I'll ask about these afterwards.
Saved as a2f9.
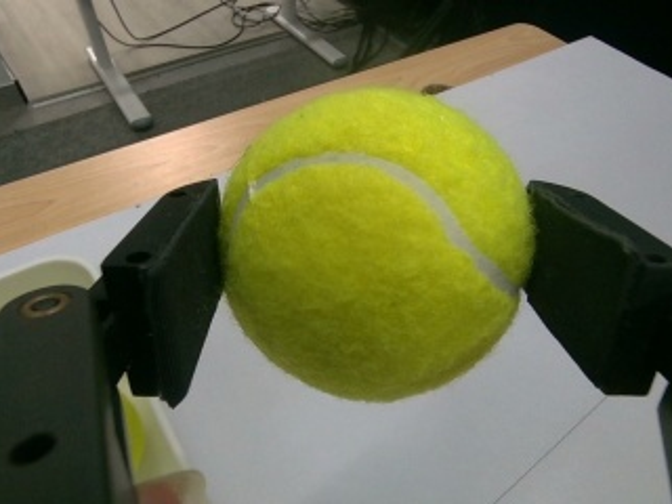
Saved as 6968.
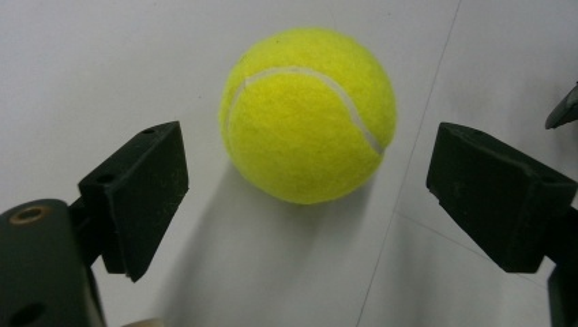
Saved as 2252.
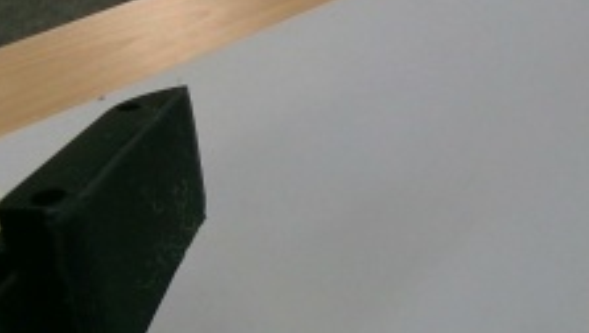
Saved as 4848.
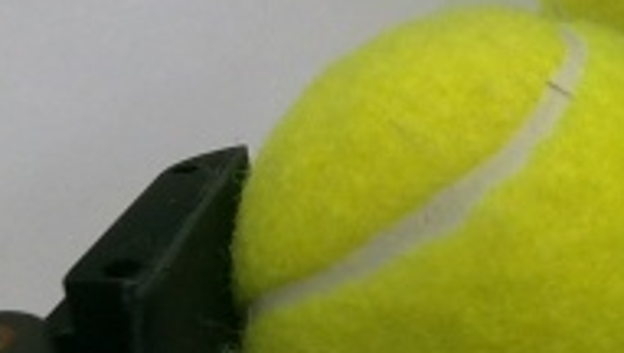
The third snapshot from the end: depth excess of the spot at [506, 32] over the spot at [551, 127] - 8cm
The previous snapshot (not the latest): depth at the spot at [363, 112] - 32cm
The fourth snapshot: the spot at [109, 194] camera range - 24cm
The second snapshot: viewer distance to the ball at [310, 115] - 9cm
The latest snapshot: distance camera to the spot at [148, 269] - 8cm
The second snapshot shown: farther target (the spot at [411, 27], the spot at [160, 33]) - the spot at [411, 27]
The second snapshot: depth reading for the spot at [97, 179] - 7cm
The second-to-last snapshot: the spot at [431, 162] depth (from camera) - 30cm
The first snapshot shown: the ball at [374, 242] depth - 9cm
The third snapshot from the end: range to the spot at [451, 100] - 18cm
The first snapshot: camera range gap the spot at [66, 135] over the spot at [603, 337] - 138cm
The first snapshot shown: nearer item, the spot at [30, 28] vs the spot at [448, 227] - the spot at [448, 227]
